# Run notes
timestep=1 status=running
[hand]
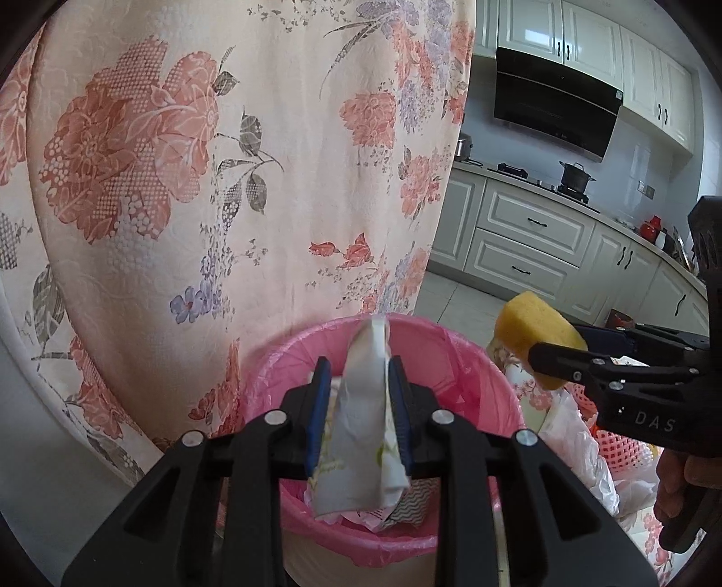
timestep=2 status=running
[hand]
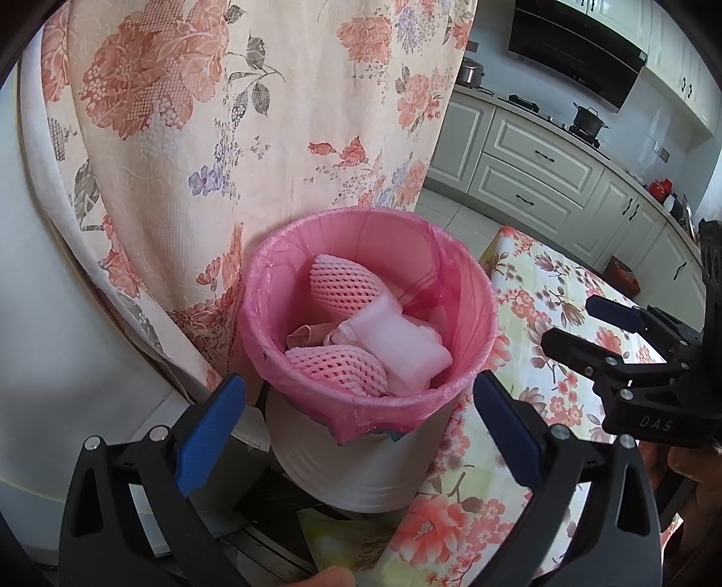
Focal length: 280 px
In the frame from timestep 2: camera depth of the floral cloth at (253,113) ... 7.3 inches
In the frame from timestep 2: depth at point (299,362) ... 10.0 inches
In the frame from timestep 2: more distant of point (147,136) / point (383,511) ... point (383,511)
